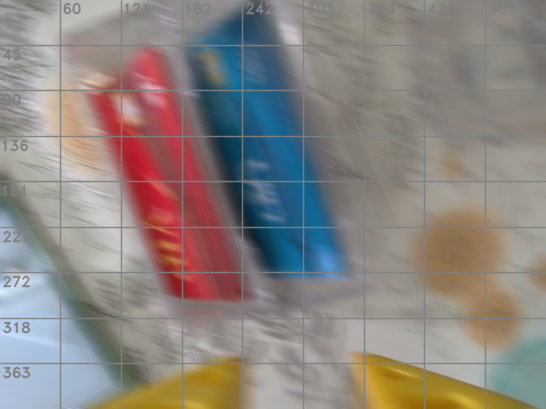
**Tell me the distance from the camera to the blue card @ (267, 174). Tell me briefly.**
13.4 centimetres from the camera.

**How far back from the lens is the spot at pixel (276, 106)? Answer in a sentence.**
I'd say 12.4 centimetres.

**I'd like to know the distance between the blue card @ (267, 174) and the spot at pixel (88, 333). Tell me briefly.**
Close to 11.4 centimetres.

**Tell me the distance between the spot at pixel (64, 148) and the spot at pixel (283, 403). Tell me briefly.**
Best guess: 15.4 centimetres.

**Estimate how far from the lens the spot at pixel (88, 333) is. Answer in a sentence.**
I'd say 18.0 centimetres.

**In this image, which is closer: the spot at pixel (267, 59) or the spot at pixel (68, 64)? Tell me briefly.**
Looks like the spot at pixel (267, 59).

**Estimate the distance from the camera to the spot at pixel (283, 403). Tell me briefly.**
19.5 centimetres from the camera.

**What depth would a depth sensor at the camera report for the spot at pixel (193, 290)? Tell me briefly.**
Depth: 15.7 centimetres.

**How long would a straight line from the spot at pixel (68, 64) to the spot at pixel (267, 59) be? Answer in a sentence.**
That's roughly 8.8 centimetres.

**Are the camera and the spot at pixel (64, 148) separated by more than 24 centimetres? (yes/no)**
No

